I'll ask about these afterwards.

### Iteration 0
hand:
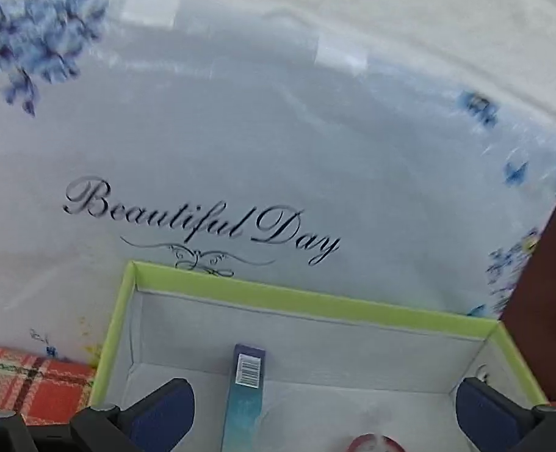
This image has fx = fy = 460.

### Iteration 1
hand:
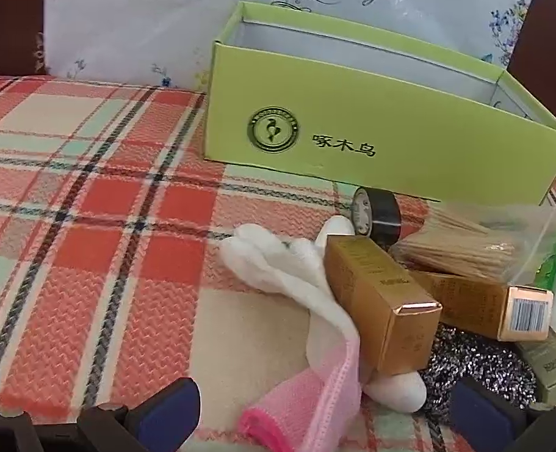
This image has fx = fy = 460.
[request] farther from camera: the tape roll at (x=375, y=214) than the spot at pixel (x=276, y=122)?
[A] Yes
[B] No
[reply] B
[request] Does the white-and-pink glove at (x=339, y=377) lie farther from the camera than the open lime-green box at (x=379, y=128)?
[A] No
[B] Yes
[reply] A
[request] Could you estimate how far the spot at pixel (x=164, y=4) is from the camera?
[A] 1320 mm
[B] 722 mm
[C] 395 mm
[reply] C
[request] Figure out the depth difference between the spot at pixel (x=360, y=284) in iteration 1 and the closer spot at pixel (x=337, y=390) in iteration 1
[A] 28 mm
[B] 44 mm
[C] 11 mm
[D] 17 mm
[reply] B
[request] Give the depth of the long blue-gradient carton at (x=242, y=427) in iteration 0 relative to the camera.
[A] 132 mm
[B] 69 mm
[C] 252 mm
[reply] C
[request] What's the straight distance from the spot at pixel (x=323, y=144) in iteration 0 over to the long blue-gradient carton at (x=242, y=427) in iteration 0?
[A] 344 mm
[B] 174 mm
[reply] B
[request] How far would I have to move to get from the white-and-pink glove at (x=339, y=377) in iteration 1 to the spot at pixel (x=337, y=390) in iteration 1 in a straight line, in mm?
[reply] 5 mm
